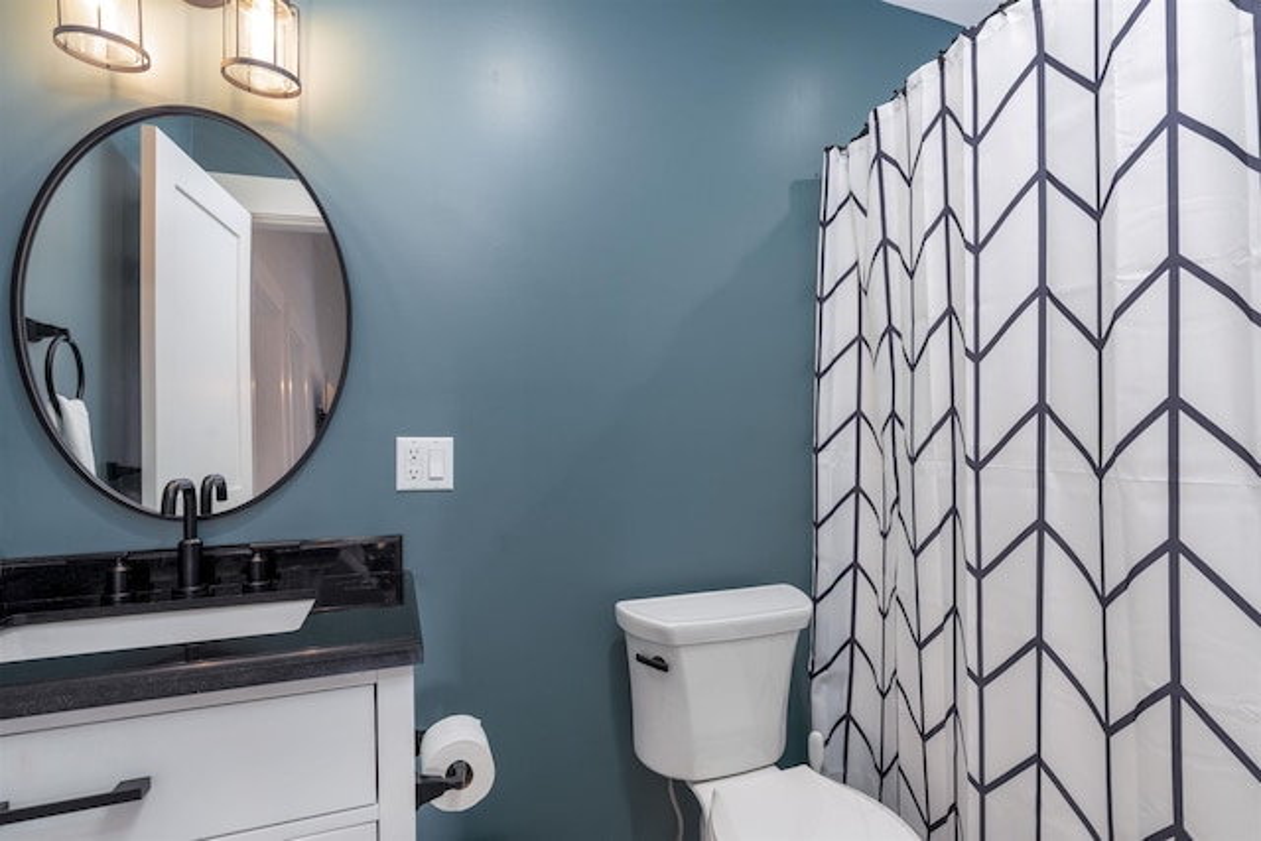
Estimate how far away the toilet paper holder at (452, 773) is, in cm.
107.7
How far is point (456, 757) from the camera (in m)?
1.139
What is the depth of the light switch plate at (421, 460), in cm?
139.8
